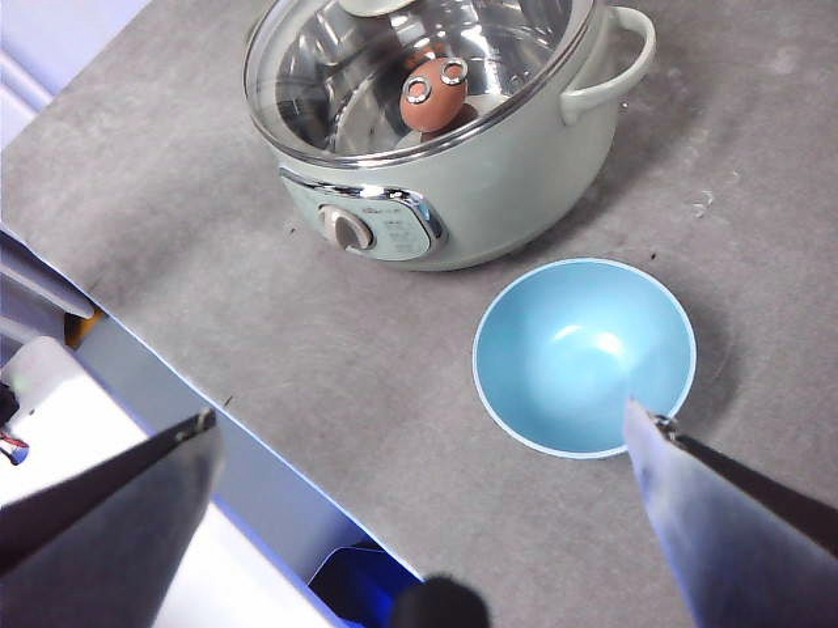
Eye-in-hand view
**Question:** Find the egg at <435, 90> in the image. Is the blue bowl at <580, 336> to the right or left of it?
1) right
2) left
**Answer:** 1) right

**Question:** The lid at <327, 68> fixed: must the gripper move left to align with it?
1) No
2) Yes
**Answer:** 2) Yes

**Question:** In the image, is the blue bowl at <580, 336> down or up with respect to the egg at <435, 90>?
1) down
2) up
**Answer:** 1) down

